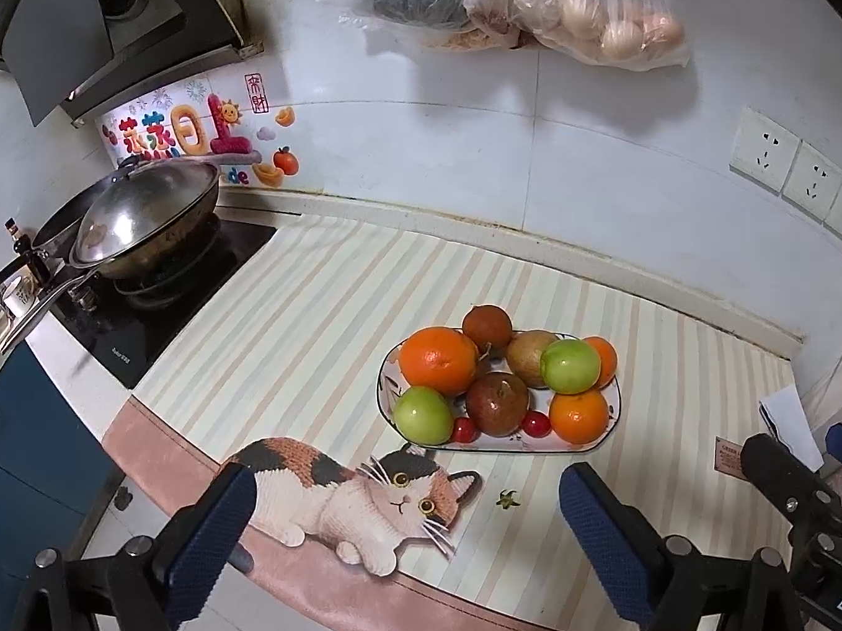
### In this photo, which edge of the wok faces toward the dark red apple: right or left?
right

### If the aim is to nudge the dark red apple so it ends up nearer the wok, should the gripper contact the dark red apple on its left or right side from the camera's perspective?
right

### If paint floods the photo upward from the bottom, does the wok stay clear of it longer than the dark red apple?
yes

